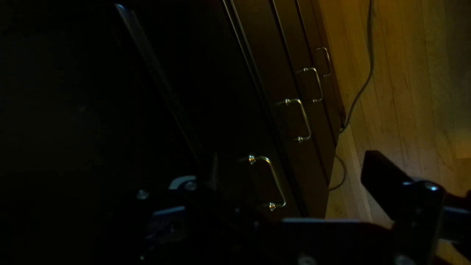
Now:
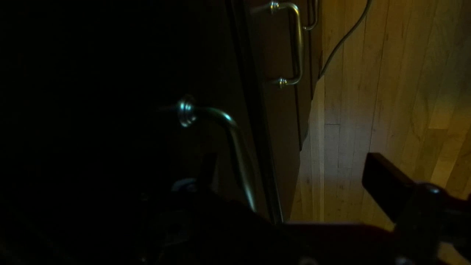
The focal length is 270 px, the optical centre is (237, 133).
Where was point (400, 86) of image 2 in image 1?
[418, 125]
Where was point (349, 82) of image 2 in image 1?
[373, 127]
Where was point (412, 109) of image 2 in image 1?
[435, 143]
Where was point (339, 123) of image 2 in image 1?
hidden
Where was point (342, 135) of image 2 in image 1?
hidden
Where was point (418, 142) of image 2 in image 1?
[452, 172]
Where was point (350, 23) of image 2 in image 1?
[361, 82]
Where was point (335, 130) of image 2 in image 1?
hidden
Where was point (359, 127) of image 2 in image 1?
hidden
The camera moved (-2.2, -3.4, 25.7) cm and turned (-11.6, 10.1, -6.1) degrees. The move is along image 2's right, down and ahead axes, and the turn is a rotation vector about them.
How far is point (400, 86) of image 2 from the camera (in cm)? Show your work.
Same point in image 1: (418, 125)
Lens distortion: small
Without the rotation = (418, 125) rotated by (11.6, -10.1, 6.1) degrees = (361, 88)
Parallax in x = 361 - 400 = -39 px
Pixels from centre = 361 - 237 = 124 px
Depth = (focal length × move right - pixels from centre × move ahead) / parallax = (270 × (-2.2) - 124 × 25.7) / (-39) = (-594 - 3186.8) / (-39) = -3780.8 / (-39) = 96.9 cm
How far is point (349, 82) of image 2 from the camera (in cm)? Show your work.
Same point in image 1: (373, 127)
Lens distortion: small
Without the rotation = (373, 127) rotated by (11.6, -10.1, 6.1) degrees = (322, 85)
Parallax in x = 322 - 349 = -27 px
Pixels from centre = 322 - 237 = 85 px
Depth = (focal length × move right - pixels from centre × move ahead) / parallax = (270 × (-2.2) - 85 × 25.7) / (-27) = (-594 - 2184.5) / (-27) = -2778.5 / (-27) = 102.9 cm
